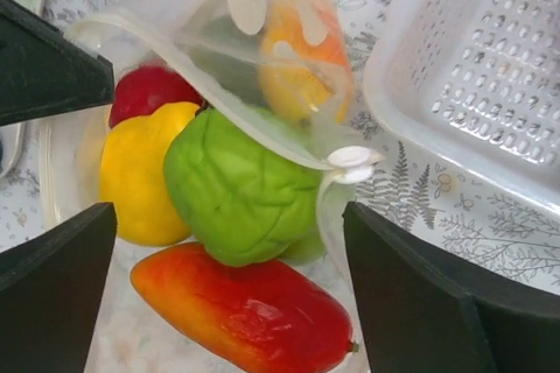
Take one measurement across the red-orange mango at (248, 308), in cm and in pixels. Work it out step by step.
Physical span ≈ 11.2 cm
Opposite edges: (153, 254), (341, 361)
Span in pixels = sqrt((341 - 153)^2 + (361 - 254)^2) = 216 px
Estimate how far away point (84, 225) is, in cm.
11.9
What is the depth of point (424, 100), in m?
0.353
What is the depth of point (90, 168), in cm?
16.7
